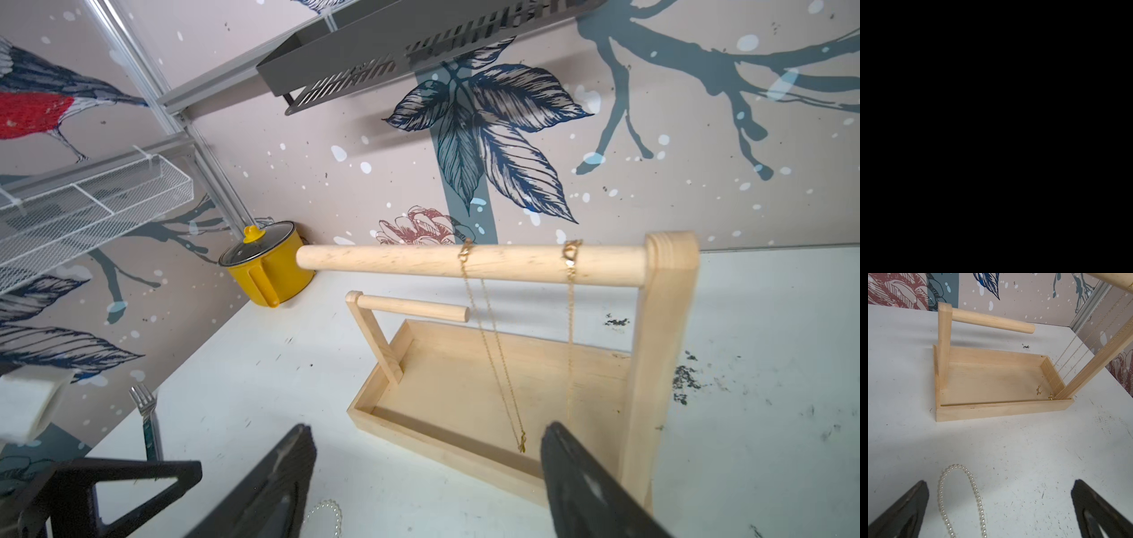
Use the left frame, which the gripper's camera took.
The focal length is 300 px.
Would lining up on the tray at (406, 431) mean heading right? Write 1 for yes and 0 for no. 0
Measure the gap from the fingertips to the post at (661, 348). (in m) 0.117 m
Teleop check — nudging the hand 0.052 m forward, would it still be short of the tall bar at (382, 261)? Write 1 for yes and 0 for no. 1
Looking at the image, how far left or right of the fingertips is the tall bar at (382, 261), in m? Left: 0.032 m
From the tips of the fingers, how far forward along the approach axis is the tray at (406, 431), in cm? 15.5 cm
